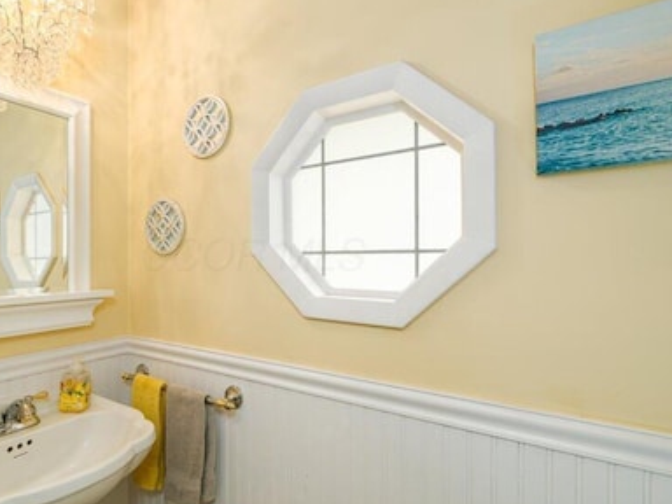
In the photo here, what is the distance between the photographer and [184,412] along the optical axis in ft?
4.18

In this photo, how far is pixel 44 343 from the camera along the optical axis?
120 cm

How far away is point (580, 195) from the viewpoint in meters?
0.94

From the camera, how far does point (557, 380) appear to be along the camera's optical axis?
37.8 inches

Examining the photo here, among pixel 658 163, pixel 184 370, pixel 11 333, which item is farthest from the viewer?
pixel 184 370

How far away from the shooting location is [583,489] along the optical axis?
0.94 metres

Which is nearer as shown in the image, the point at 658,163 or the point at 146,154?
the point at 658,163

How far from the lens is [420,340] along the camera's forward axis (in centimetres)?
106

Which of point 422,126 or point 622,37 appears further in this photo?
point 422,126

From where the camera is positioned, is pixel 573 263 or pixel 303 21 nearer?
pixel 573 263

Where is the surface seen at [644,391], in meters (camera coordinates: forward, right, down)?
(0.91, 0.56, 0.26)

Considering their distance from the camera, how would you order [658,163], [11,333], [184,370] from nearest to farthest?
[658,163]
[11,333]
[184,370]

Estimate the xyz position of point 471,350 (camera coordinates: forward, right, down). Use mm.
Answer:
(1021, 293, 230)

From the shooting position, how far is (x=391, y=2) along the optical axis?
1.10m

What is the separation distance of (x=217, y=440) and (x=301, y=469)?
12.7 inches

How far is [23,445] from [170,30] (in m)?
1.49

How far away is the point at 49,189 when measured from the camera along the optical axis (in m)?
1.23

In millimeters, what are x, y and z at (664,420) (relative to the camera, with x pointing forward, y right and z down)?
(899, 585, 315)

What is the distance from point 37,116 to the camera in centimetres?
118

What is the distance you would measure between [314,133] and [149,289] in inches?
33.7

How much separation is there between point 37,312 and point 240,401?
2.41 feet

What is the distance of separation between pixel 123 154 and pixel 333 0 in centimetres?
95

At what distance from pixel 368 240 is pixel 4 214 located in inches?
46.4
